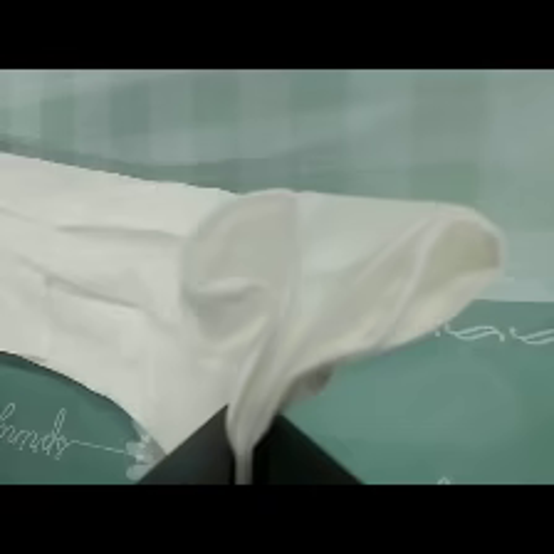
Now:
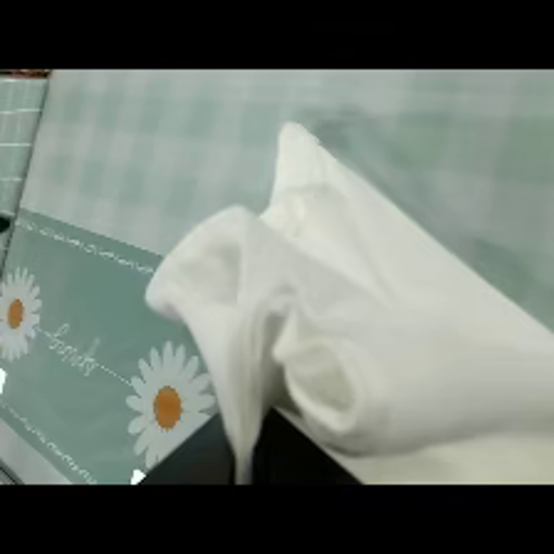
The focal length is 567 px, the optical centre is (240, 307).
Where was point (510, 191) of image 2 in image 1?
[122, 145]
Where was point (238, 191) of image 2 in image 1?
out of view
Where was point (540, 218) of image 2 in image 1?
[144, 160]
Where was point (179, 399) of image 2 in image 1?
out of view
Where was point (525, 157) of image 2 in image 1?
[124, 117]
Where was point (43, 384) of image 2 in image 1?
out of view
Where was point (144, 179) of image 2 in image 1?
out of view
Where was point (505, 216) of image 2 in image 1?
[124, 164]
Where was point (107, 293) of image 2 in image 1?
out of view
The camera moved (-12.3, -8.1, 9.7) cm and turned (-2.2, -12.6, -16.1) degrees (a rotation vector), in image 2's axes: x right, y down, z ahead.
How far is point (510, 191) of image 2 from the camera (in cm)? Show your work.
In image 1: (122, 145)
Lens distortion: small
Without the rotation = (122, 145) rotated by (2.2, 12.6, 16.1) degrees = (298, 114)
Shift in x = 298 - 510 = -212 px
Pixels from centre = 298 - 240 = 58 px
Depth = (focal length × move right - pixels from centre × move ahead) / shift = (567 × (-12.3) - 58 × 9.7) / (-212) = (-6974.1 - 562.6) / (-212) = -7536.7 / (-212) = 35.6 cm
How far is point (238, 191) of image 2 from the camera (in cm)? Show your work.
In image 1: out of view, so can't triangulate
Depth by eye ≈ 51.4 cm
